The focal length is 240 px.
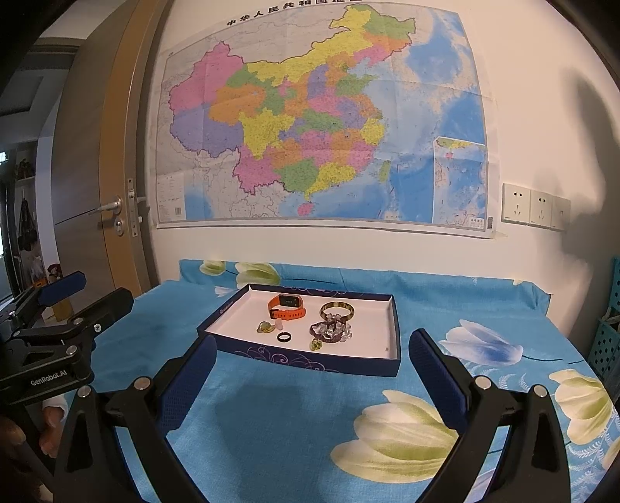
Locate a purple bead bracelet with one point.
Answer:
(331,331)

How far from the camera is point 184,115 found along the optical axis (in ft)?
1.658

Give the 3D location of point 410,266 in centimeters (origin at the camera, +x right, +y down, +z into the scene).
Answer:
(21.9, -0.4, 49.0)

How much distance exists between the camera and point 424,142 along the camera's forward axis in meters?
0.400

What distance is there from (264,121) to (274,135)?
46mm

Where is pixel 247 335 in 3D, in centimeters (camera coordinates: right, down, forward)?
(-10.3, 11.0, 36.7)

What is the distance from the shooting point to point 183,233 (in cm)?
62.4

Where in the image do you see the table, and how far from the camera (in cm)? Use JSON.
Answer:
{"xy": [271, 418], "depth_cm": 21.8}

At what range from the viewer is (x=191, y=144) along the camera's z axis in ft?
1.734

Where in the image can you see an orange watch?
(287, 307)

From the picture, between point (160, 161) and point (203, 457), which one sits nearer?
point (203, 457)

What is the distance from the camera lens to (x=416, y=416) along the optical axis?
0.203m

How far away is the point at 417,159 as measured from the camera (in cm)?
41.6

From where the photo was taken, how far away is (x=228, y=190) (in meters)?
0.544

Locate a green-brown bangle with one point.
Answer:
[338, 310]

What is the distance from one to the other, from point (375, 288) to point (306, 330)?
19.4 cm

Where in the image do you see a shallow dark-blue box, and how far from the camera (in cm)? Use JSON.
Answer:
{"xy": [306, 358], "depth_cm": 28.8}

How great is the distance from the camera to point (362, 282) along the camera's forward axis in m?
0.502

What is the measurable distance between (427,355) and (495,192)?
0.507 m

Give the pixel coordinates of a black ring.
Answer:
(284,337)

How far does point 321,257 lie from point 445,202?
304 mm

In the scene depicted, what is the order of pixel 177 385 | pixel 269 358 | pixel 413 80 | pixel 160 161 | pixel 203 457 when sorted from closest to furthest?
pixel 177 385 → pixel 203 457 → pixel 269 358 → pixel 413 80 → pixel 160 161

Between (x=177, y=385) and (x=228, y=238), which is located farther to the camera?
(x=228, y=238)
